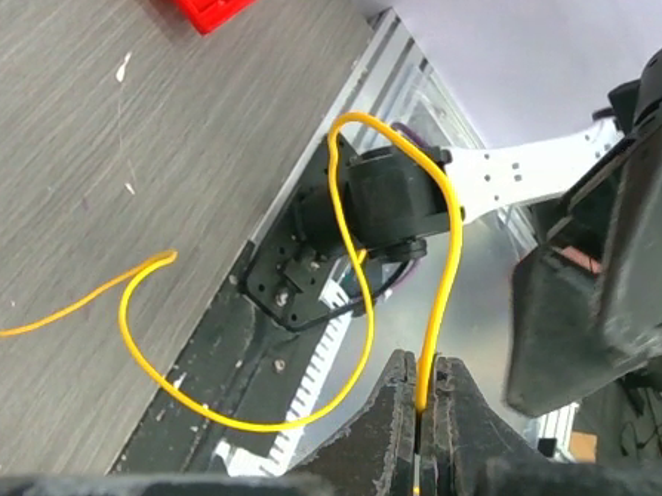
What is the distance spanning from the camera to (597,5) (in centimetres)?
64.9

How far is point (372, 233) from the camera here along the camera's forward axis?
0.495 meters

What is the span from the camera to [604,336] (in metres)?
0.164

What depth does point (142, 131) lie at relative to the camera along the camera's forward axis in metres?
0.494

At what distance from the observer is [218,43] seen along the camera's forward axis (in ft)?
1.839

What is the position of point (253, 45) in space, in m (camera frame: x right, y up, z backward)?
(-0.064, 0.178, -0.589)

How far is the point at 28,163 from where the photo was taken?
1.424ft

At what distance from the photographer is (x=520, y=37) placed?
28.10 inches

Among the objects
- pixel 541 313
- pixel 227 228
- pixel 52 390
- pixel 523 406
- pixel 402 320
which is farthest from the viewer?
pixel 402 320

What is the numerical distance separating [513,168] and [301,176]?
19.4cm

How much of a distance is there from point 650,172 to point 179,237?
1.232 feet

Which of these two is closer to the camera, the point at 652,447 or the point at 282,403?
the point at 282,403

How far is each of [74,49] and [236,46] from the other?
0.470 ft

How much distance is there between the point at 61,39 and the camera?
1.528ft

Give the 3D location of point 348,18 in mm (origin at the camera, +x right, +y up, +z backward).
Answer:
(22, 243, -695)

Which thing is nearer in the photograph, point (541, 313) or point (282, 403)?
point (541, 313)

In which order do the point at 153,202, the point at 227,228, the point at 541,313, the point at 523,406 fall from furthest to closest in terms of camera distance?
1. the point at 227,228
2. the point at 153,202
3. the point at 541,313
4. the point at 523,406

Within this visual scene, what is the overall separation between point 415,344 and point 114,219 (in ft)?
1.095

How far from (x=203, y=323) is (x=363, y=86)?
1.071 ft

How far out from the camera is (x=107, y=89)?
0.481 m

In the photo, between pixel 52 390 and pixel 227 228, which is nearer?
pixel 52 390

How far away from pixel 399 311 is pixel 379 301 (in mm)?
32

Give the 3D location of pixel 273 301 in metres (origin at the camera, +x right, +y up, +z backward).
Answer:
(-0.045, -0.044, -0.540)
